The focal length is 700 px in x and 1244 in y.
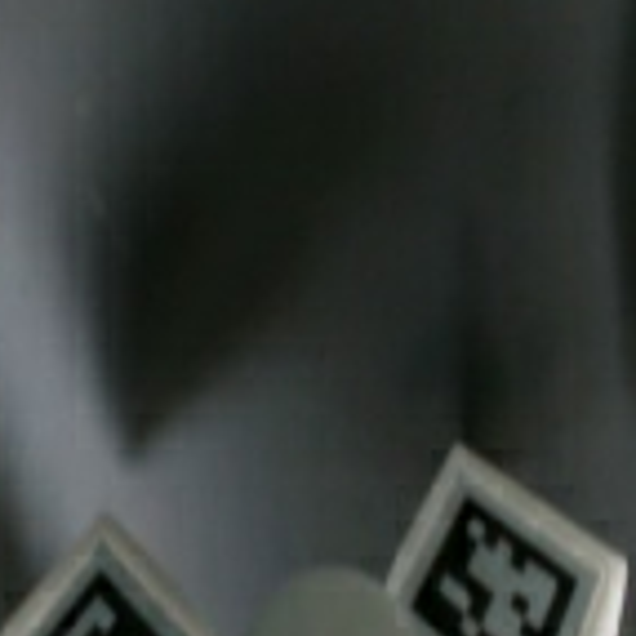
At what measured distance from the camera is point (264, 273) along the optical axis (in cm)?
12.1

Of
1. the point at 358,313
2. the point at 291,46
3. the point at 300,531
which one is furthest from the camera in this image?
the point at 300,531

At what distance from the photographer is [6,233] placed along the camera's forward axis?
0.115m

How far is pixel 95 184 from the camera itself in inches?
4.42

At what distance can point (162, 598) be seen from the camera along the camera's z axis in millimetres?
89

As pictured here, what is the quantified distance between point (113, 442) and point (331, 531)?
4.6 centimetres

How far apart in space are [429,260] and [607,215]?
29 millimetres

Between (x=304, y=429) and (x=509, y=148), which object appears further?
(x=304, y=429)

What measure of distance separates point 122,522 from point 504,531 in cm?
8.3

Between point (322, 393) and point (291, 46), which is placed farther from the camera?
point (322, 393)

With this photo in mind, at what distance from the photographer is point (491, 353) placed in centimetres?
13.0

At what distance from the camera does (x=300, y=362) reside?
129mm

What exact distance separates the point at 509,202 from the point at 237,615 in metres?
0.080

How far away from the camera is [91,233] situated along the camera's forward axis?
116mm

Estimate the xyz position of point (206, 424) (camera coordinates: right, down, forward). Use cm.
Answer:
(-2.1, 1.2, 13.4)

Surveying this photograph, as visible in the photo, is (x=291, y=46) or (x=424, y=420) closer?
(x=291, y=46)

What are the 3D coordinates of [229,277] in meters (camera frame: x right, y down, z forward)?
(-0.015, -0.004, 0.121)

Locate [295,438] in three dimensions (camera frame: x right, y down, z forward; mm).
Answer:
(-4, 13, 136)

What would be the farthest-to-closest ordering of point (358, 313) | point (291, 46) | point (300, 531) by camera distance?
point (300, 531)
point (358, 313)
point (291, 46)

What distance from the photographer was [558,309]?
126mm

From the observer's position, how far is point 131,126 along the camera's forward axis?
0.356 feet

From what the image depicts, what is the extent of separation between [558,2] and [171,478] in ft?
0.278
